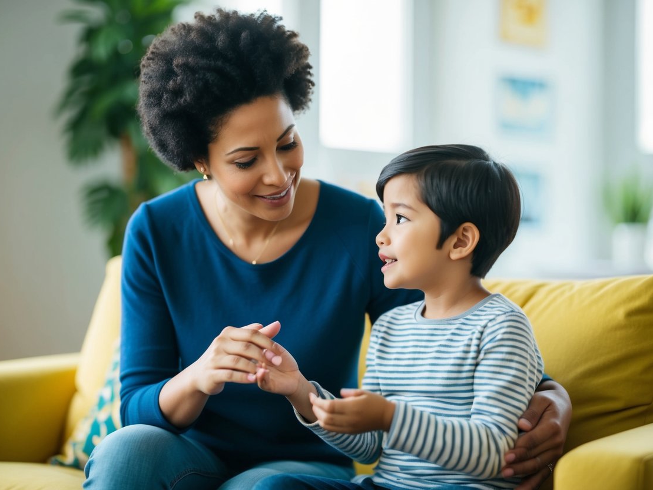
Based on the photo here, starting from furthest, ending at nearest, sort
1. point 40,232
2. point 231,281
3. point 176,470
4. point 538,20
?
point 538,20 → point 40,232 → point 231,281 → point 176,470

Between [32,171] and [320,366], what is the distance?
8.12ft

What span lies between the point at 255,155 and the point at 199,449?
560 millimetres

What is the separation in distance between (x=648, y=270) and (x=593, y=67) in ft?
4.77

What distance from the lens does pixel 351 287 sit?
1492mm

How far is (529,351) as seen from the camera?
117 cm

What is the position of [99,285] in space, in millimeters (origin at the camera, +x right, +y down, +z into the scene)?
(-1133, 204, 3663)

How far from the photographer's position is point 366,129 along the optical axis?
4021 millimetres

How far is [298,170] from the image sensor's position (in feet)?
4.75

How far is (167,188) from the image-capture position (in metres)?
3.20

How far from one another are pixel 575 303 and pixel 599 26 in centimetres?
363

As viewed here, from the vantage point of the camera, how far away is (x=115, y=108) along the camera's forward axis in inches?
126

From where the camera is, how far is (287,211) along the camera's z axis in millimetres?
1422

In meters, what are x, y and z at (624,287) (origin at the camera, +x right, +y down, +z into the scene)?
(0.57, 0.08, 1.41)

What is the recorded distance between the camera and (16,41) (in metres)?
3.37

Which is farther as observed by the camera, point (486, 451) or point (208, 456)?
point (208, 456)

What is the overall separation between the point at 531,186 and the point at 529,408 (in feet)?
10.9

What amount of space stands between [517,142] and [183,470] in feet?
11.3

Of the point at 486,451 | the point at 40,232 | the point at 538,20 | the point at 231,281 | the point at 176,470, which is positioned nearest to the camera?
the point at 486,451

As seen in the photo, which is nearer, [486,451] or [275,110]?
[486,451]

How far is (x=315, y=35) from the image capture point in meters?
3.77

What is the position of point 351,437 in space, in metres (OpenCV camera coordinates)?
(0.04, 0.34, 1.29)
